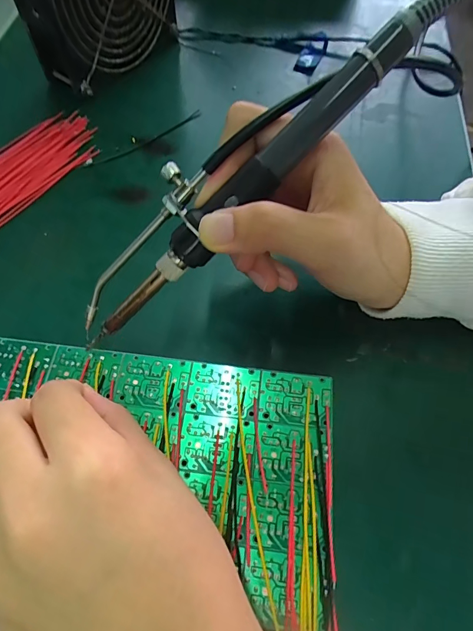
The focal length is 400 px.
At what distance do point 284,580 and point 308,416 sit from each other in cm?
6.6

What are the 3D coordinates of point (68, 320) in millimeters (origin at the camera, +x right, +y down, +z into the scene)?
(-97, 3, 228)

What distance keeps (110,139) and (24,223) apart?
0.09 meters

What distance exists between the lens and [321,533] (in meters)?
0.17

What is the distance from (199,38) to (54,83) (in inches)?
5.32

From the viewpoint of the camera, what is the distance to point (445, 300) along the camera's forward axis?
210 millimetres

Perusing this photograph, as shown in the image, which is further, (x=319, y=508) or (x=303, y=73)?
(x=303, y=73)

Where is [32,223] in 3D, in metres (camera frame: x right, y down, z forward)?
(-0.134, -0.060, 0.258)

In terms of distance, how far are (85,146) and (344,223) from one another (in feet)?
0.72

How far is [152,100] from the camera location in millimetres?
321

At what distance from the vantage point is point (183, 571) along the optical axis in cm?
11.9

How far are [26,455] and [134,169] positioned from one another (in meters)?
0.22

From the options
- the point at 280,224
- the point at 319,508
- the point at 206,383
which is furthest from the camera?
the point at 206,383

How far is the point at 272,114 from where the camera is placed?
158mm

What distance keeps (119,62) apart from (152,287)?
9.47 inches

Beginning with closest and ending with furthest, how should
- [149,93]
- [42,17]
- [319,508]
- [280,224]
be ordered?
[280,224] → [319,508] → [42,17] → [149,93]

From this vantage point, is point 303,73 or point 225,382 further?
point 303,73

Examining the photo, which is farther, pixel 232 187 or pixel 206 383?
pixel 206 383

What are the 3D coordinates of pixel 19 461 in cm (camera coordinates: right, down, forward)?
(-6.6, 4.4, 12.1)

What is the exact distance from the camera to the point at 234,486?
17.5 cm

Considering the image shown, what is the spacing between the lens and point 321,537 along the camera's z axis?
0.17m

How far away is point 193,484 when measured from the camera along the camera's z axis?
17.5cm

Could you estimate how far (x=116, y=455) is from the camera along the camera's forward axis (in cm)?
12.1
